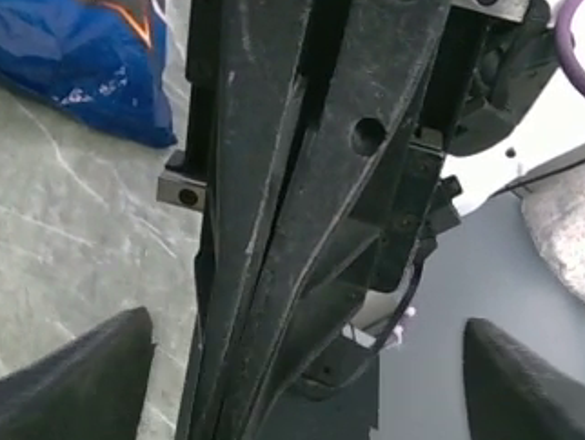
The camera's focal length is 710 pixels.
Q: Please report the distance between the lens and the spot at (33,340). Round it.
A: Roughly 40 cm from the viewpoint.
Q: Give the depth of the spot at (39,15) relative to the camera. Round it.
A: It's roughly 46 cm from the lens.
Q: How far off is the spot at (166,306) from whoever took this picture? Round it.
A: The depth is 46 cm.
Q: quick check: the spot at (458,171) or the spot at (237,220) closer to cam?
A: It looks like the spot at (237,220) is nearer.
Q: How far away does the spot at (49,255) sit from the point where this was shot? Round it.
A: About 43 cm from the camera.
